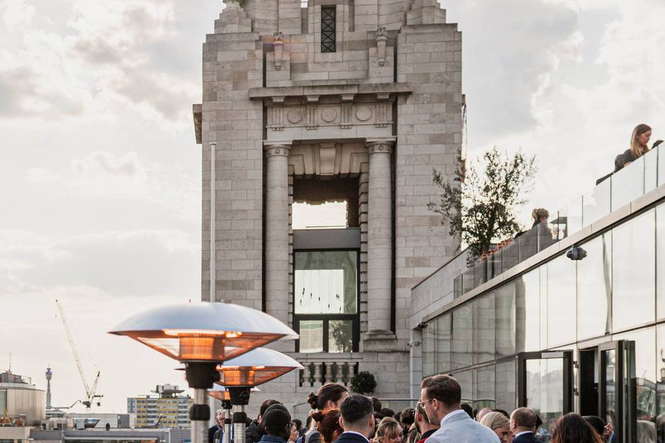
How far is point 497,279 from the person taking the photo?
28328 mm

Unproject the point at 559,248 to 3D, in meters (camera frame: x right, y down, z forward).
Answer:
(4.21, 0.51, 23.00)

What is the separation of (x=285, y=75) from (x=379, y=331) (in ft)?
38.9

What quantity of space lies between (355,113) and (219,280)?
30.4 feet

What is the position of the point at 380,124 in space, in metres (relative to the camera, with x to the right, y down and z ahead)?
(2.08, -4.17, 53.47)

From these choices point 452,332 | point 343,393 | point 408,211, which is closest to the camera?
point 343,393

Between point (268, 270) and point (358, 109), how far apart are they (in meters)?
8.00

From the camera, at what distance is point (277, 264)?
53.3 metres

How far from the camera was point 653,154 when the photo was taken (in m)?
17.3

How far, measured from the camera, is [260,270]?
52750 mm

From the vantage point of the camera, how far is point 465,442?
8789mm

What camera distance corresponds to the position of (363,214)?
55281 mm

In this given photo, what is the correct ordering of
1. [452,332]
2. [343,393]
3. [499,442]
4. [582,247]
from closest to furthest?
[499,442]
[343,393]
[582,247]
[452,332]

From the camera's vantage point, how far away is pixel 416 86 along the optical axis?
5300 cm

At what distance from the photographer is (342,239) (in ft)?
185

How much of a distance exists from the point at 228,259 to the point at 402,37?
12.2 meters

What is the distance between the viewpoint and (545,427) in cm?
2266

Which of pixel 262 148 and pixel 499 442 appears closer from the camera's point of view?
pixel 499 442

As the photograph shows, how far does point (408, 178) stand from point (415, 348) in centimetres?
735

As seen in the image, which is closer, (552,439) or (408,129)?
(552,439)

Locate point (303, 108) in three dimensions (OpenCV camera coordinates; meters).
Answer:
(-1.25, -4.91, 53.66)

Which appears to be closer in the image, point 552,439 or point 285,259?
point 552,439

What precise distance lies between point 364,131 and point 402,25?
16.9 ft
